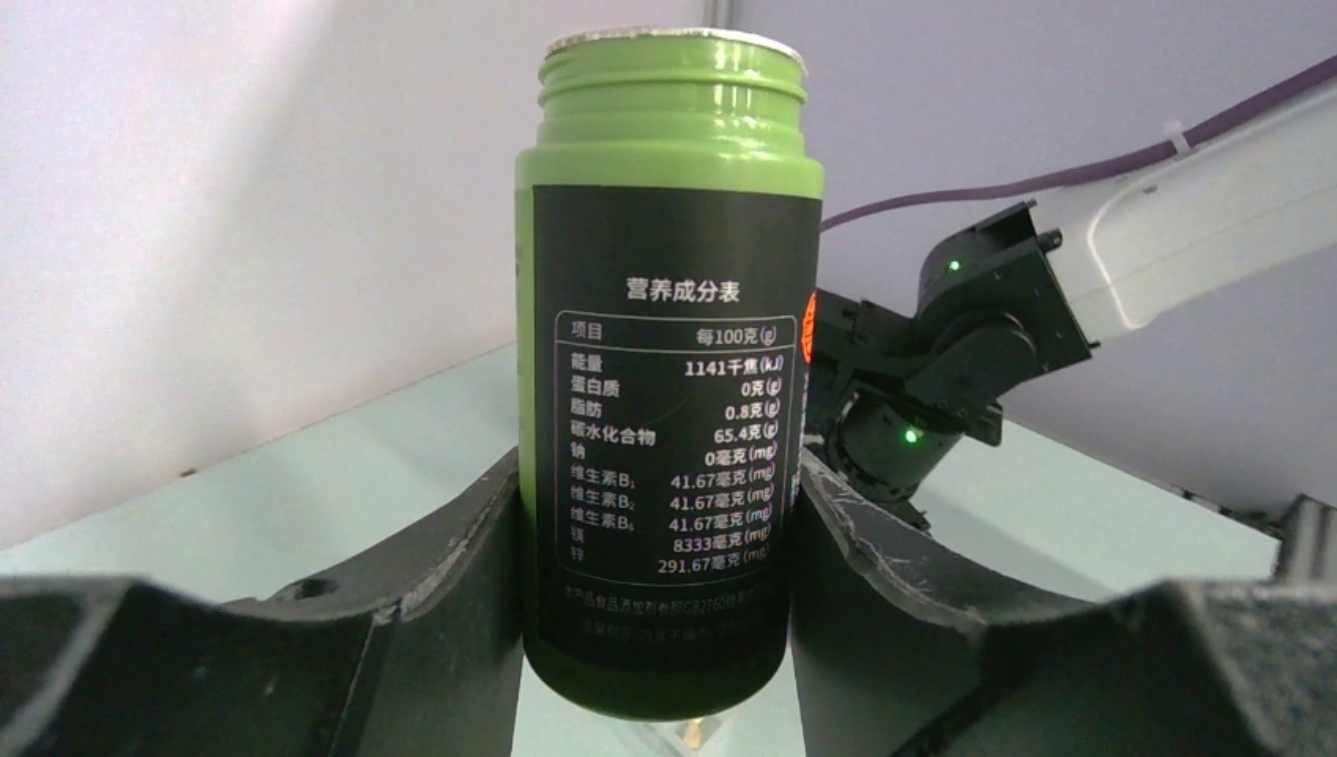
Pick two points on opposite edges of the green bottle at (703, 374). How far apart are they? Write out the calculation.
Physical size ≈ 4.4 cm
Endpoints: (519, 374), (806, 374)
Apparent size = 806 - 519 = 287 px
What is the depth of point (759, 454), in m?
0.100
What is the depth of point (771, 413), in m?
0.100
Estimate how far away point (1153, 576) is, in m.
0.539
